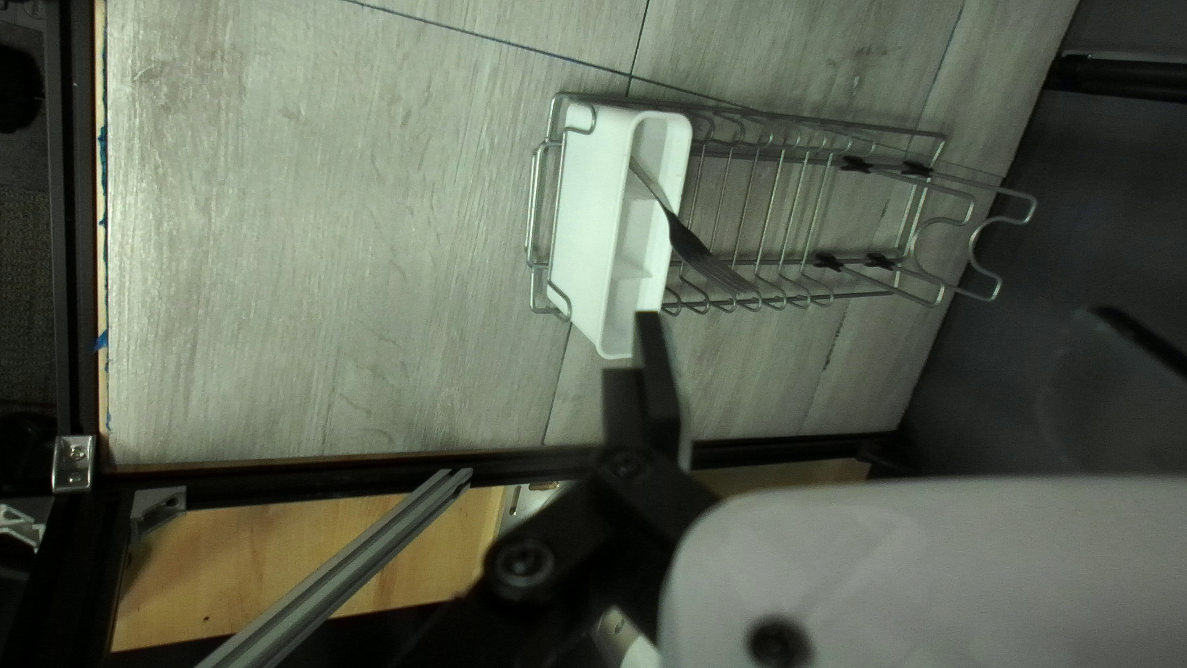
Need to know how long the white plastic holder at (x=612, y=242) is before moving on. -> about 15.2 cm
